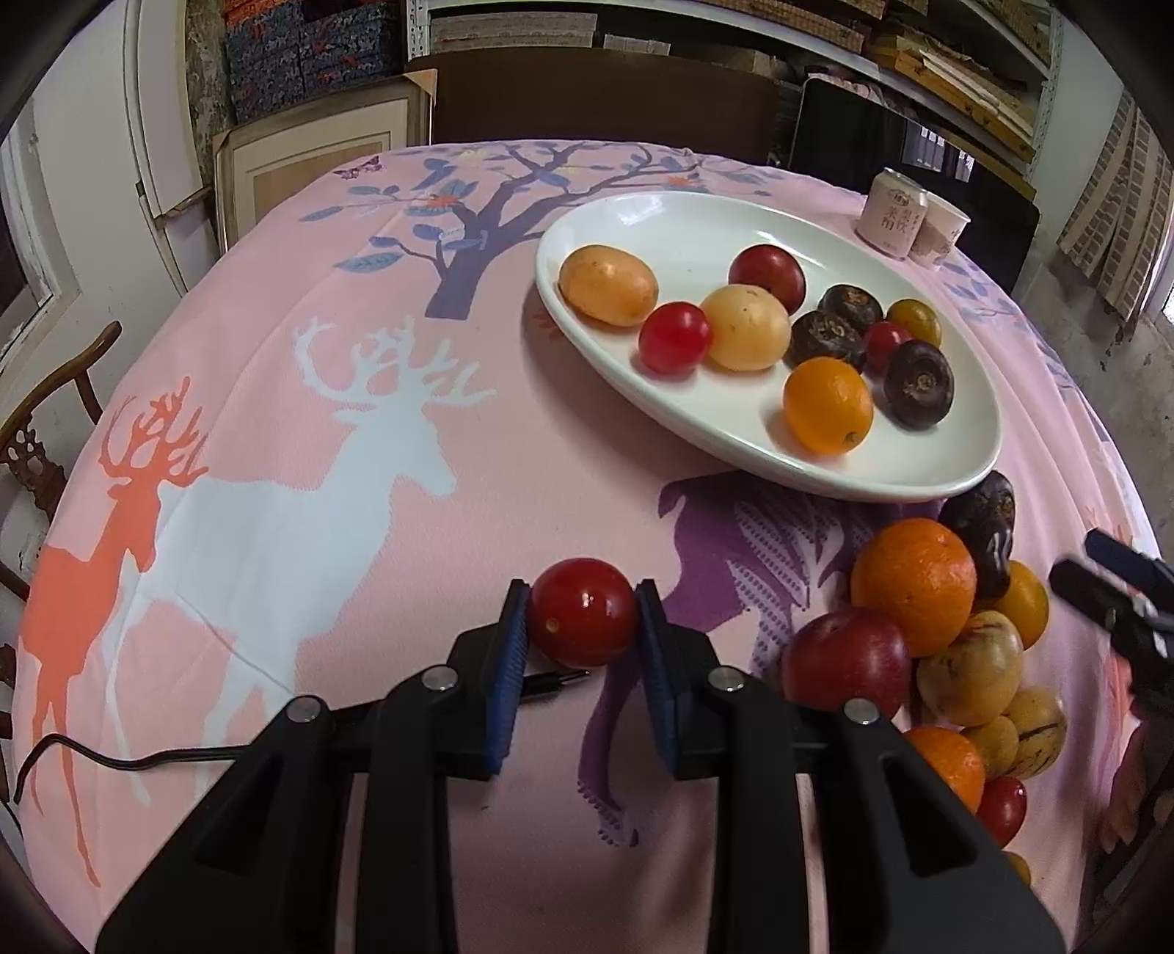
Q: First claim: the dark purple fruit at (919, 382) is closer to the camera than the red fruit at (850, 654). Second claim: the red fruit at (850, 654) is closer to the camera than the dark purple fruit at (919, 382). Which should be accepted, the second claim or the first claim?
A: the second claim
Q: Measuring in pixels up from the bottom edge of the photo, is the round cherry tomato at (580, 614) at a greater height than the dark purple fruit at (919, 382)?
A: no
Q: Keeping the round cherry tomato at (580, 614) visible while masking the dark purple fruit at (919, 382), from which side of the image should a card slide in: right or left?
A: right
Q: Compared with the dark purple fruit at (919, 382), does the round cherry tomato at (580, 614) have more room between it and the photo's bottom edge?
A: no
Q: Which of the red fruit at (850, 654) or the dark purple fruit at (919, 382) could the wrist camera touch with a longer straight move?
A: the dark purple fruit
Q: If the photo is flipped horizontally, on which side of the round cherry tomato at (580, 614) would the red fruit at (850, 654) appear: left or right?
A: left
